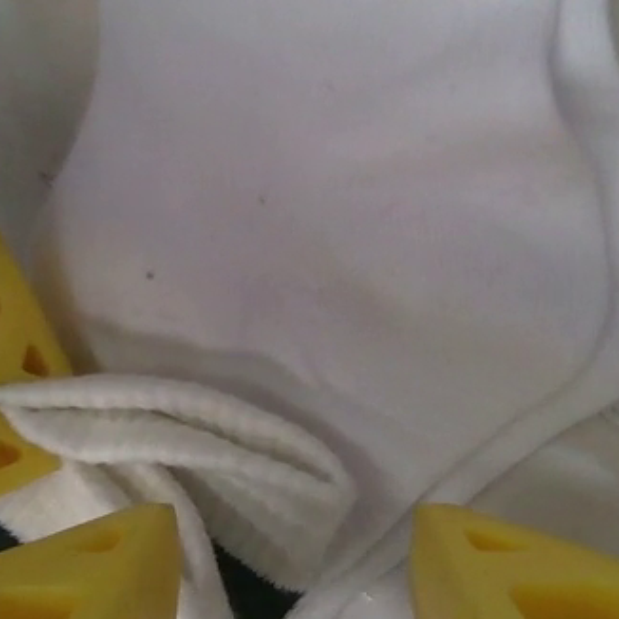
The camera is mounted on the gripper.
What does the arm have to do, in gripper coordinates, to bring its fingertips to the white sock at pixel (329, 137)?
0.6 cm to the right, 3.6 cm up, 5.4 cm forward
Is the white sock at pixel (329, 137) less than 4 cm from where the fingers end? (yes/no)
No
